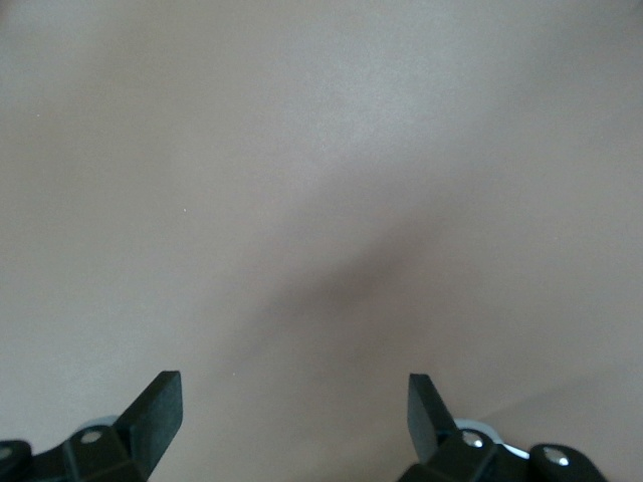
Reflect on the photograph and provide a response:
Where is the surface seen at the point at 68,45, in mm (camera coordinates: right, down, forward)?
(-218, -168, 329)

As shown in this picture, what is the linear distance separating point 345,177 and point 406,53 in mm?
108

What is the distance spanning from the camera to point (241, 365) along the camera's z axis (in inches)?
14.83

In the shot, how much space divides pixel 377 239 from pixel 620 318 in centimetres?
22.2

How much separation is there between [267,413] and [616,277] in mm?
340

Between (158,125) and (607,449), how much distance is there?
0.504m

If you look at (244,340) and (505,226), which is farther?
(244,340)

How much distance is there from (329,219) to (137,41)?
220 millimetres

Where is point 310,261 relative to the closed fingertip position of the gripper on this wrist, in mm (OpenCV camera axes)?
(-1, -43, 185)

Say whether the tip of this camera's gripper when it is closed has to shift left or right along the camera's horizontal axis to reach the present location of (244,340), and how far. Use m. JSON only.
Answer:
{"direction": "left", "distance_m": 0.065}

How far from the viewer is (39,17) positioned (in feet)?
1.071

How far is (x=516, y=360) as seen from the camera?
0.350 m

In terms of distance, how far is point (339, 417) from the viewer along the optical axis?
1.243 feet

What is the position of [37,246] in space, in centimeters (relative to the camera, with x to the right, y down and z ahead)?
(-27.5, 0.4, 37.0)

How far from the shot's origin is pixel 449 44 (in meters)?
0.302

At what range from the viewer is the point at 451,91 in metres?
0.309

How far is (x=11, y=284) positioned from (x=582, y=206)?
53.1 cm

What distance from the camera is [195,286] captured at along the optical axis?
1.194ft

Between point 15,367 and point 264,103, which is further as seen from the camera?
point 15,367

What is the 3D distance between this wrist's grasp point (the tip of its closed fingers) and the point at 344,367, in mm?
214

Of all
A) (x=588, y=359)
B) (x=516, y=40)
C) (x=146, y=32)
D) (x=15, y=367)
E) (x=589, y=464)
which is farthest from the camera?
(x=15, y=367)

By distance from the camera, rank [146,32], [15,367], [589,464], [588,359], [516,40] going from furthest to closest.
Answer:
[15,367], [588,359], [146,32], [516,40], [589,464]

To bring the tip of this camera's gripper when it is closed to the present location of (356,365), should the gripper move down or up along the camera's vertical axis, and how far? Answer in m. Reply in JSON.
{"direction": "down", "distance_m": 0.056}

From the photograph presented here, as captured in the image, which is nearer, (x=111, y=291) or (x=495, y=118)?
(x=495, y=118)

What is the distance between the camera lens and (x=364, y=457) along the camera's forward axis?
38.5cm

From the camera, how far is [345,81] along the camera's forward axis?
0.315 meters

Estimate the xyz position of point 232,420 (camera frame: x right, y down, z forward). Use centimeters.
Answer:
(-9.2, 18.0, 39.1)
